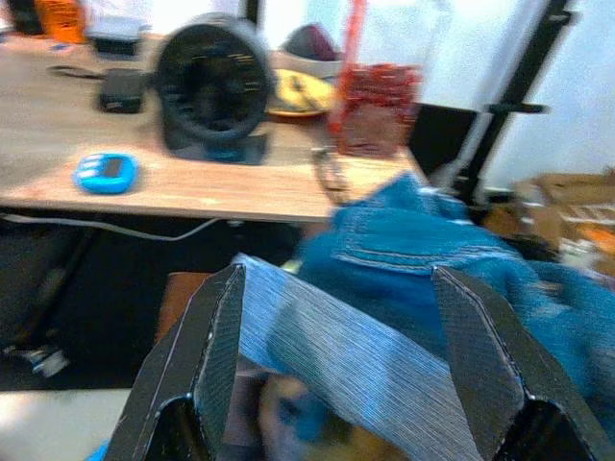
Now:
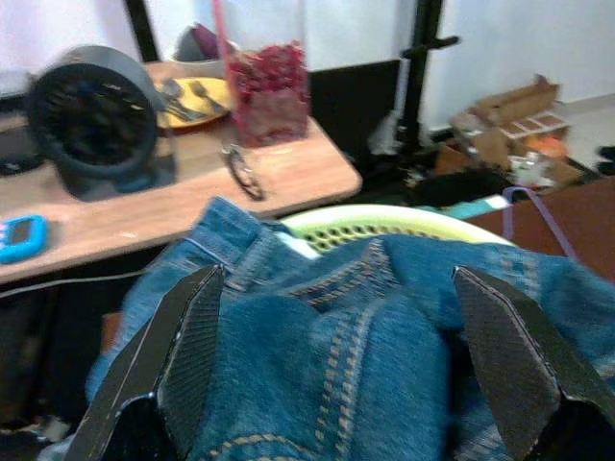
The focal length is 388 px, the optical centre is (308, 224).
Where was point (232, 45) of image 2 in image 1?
[358, 52]
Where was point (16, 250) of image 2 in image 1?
[105, 183]
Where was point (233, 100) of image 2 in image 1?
[335, 103]
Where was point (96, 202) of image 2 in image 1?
[183, 160]
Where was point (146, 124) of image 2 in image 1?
[256, 101]
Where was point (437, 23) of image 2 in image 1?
[528, 88]
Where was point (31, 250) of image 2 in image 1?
[118, 187]
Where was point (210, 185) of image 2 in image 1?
[293, 178]
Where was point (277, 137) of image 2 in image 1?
[367, 151]
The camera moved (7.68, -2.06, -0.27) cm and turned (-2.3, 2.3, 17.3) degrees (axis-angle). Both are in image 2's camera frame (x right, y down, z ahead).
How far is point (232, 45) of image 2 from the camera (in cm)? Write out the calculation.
In image 1: (358, 52)
Lens distortion: small
With the camera's turn undone = (358, 52) rotated by (2.3, -2.3, -17.3) degrees = (287, 29)
Disparity in x = 287 - 232 = 55 px
Pixels from centre = 287 - 308 = -21 px
Depth = (focal length * move right - pixels from centre * move ahead) / disparity = (388 * 7.68 - (-21) * (-0.27)) / 55 = (2979.84 - 5.67) / 55 = 2974.17 / 55 = 54.1 cm
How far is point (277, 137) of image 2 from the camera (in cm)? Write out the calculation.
In image 1: (367, 151)
Lens distortion: small
With the camera's turn undone = (367, 151) rotated by (2.3, -2.3, -17.3) degrees = (325, 123)
Disparity in x = 325 - 277 = 48 px
Pixels from centre = 325 - 308 = 17 px
Depth = (focal length * move right - pixels from centre * move ahead) / disparity = (388 * 7.68 - 17 * (-0.27)) / 48 = (2979.84 - (-4.59)) / 48 = 2984.43 / 48 = 62.2 cm
